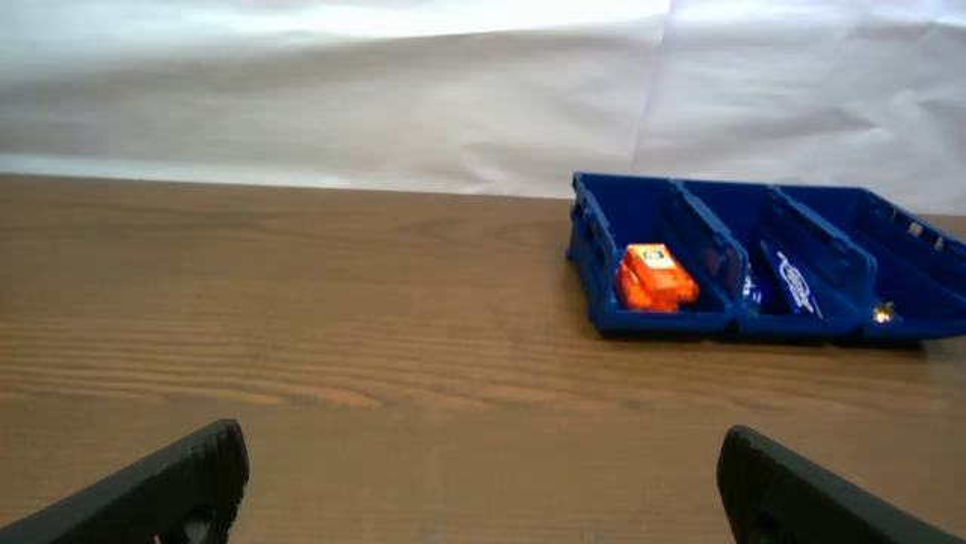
[request] Tell me whether the blue packet seen at (x=793, y=301) is left or right of the end effector.
[reply] Right
[request] Robot self-check: advance 10cm in gripper direction; still short of the blue packet seen at (x=793, y=301)? Answer yes or no.
[reply] Yes
